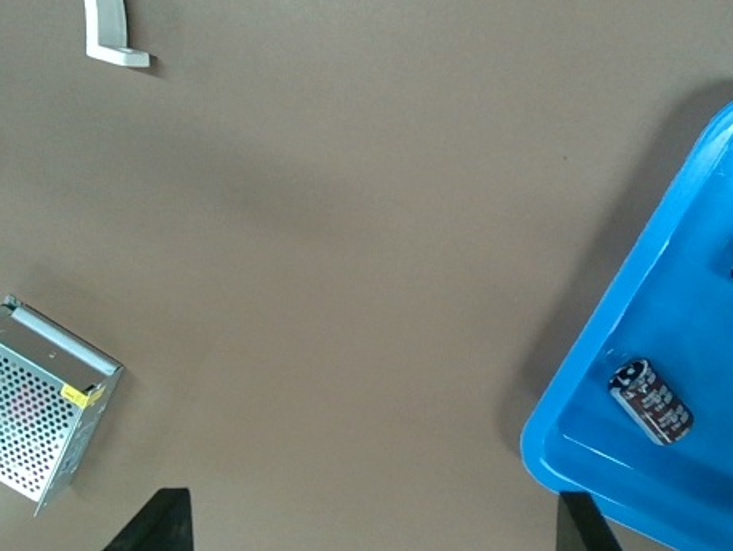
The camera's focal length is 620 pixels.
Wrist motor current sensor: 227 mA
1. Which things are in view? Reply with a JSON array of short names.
["perforated metal box", "blue tray", "dark cylindrical component with white markings", "pale curved piece", "black gripper fingers"]
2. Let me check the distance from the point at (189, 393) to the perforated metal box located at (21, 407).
about 11.1 centimeters
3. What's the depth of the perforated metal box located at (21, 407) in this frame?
about 44.0 centimeters
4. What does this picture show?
A robot gripper's view of a plain brownish-grey surface with a perforated metal box on the left, a blue tray holding a small dark cylinder on the right, and a pale curved piece at the top.
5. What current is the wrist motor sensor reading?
The wrist motor current reads 227 mA.
